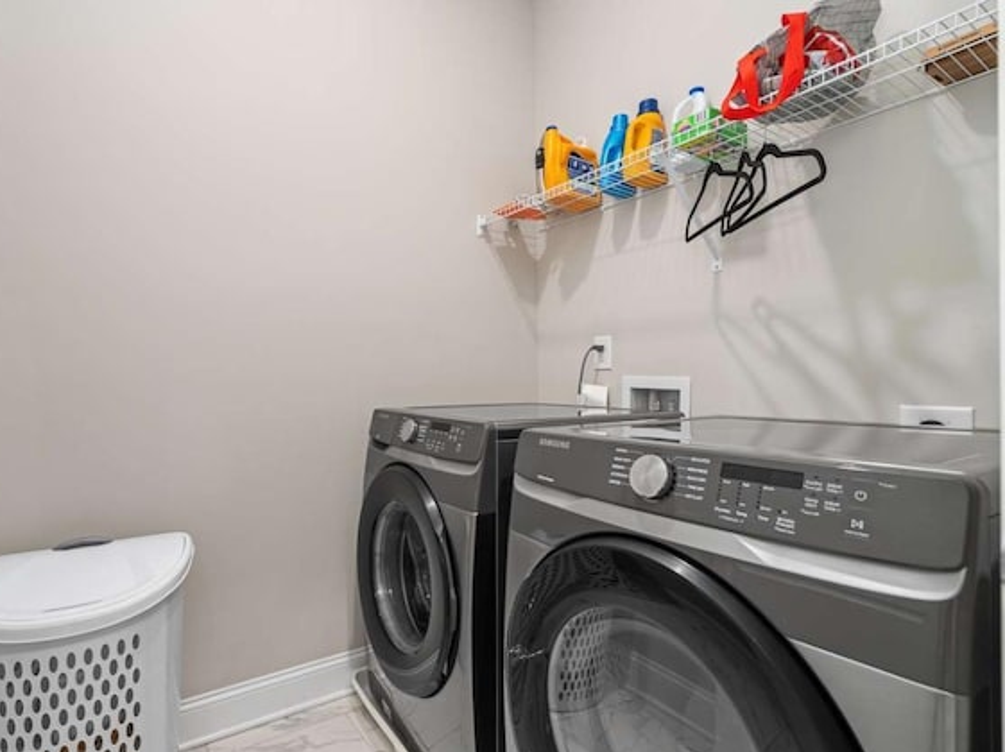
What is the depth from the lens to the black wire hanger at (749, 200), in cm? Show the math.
Edges: (719, 218), (824, 157)
Actual span parallel to the image plane ~ 30.8 cm
Span in the image = sqrt((824 - 719)**2 + (218 - 157)**2) = 121 px
Focal length ~ 530 px
Depth = focal length * actual span / span in the image = 530 * 30.8 / 121 = 134.9 cm
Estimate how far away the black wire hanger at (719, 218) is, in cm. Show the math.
Edges: (731, 169), (689, 243)
Actual span parallel to the image plane ~ 22.4 cm
Span in the image = sqrt((731 - 689)**2 + (243 - 169)**2) = 85 px
Depth = focal length * actual span / span in the image = 530 * 22.4 / 85 = 139.7 cm
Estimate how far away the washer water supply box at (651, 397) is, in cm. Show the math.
Edges: (620, 394), (690, 395)
Actual span parallel to the image plane ~ 21.9 cm
Span in the image = sqrt((690 - 620)**2 + (395 - 394)**2) = 70 px
Depth = focal length * actual span / span in the image = 530 * 21.9 / 70 = 165.8 cm
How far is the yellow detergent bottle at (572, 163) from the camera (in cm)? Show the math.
Edges: (555, 125), (555, 211)
Actual span parallel to the image plane ~ 28.7 cm
Span in the image = 211 - 125 = 86 px
Depth = focal length * actual span / span in the image = 530 * 28.7 / 86 = 176.9 cm
